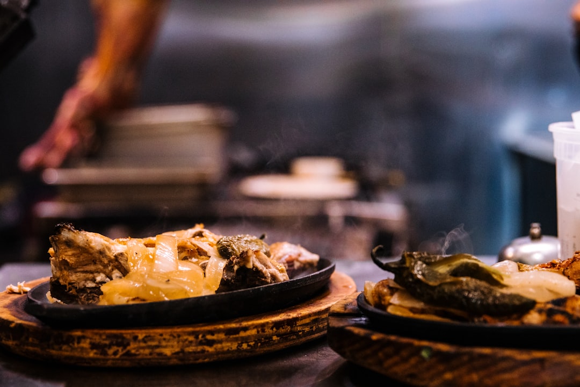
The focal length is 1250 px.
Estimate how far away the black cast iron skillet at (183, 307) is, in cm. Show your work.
Edge pixels: (25, 311), (325, 285)
True span ~ 22.7 cm
Apparent span = sqrt((325 - 25)**2 + (311 - 285)**2) = 301 px
Depth = focal length * true span / apparent span = 1250 * 22.7 / 301 = 94.3 cm
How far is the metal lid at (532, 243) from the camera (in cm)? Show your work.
Edge pixels: (498, 254), (559, 254)
True span ~ 5.6 cm
Apparent span = 559 - 498 = 61 px
Depth = focal length * true span / apparent span = 1250 * 5.6 / 61 = 114.8 cm
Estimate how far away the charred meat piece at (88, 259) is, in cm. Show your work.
Edge pixels: (50, 264), (128, 264)
True span ~ 6.0 cm
Apparent span = 128 - 50 = 78 px
Depth = focal length * true span / apparent span = 1250 * 6.0 / 78 = 96.2 cm
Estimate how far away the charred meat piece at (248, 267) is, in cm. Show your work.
Edge pixels: (221, 277), (288, 277)
True span ~ 5.2 cm
Apparent span = 288 - 221 = 67 px
Depth = focal length * true span / apparent span = 1250 * 5.2 / 67 = 97.0 cm
